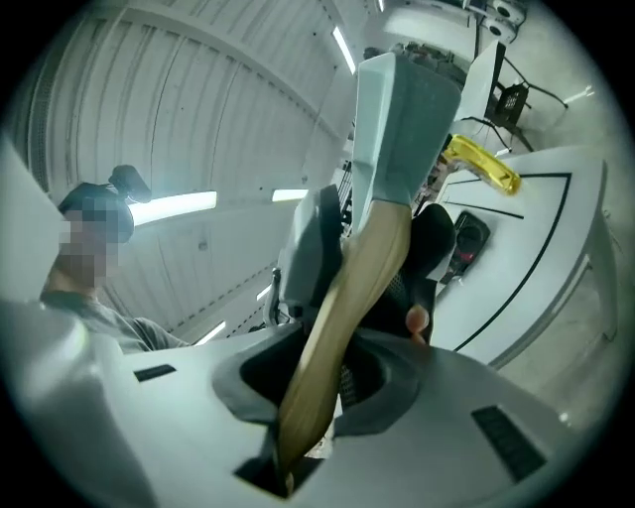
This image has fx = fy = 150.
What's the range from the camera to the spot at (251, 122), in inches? about 59.5 inches
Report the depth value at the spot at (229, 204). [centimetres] about 196.1 centimetres
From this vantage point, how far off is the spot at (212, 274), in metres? about 2.273 metres
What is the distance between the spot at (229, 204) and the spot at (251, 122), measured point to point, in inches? about 46.5 inches
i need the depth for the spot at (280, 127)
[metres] about 1.944 metres
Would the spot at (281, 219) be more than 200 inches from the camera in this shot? no
